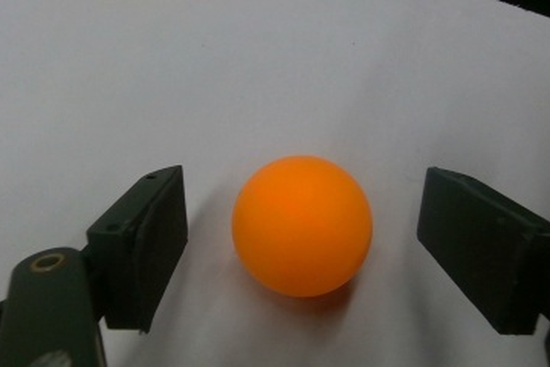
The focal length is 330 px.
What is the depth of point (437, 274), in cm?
11.5
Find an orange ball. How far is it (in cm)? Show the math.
Position in the image: (301, 210)
Opposite edges: (232, 226), (372, 226)
Span in pixels = 372 - 232 = 140 px
Actual span: about 3.7 cm
Distance = focal length * actual span / span in pixels = 330 * 3.7 / 140 = 8.7 cm
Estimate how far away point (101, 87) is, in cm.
14.1
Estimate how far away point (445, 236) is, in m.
0.088
